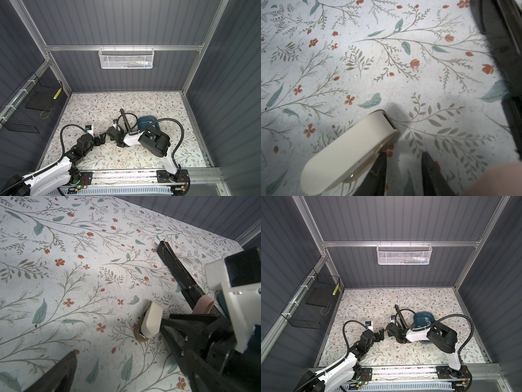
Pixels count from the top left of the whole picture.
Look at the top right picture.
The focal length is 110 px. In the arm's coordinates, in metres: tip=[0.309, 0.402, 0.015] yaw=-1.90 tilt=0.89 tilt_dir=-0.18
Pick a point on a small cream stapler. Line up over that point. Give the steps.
Small cream stapler: at (348, 153)
Where the gripper would land: (404, 157)
Offset right in the image: about -0.032 m
Offset up in the image: about 0.006 m
Image right, in the arm's axes = (cos(yaw), sin(yaw)) = (cos(-1.90), sin(-1.90)) = (-0.323, -0.946)
Image up, in the arm's axes = (-sin(yaw), cos(yaw)) = (0.946, -0.323)
Move = offset right * image right + offset up * image up = -0.032 * (-0.323, -0.946) + 0.006 * (0.946, -0.323) = (0.016, 0.028) m
Target = tip + move = (0.309, 0.402) + (0.016, 0.028) = (0.325, 0.430) m
Length of the move = sqrt(0.016^2 + 0.028^2) = 0.032 m
Lined up to begin with (within 0.02 m)? 0.032 >= 0.02, so no
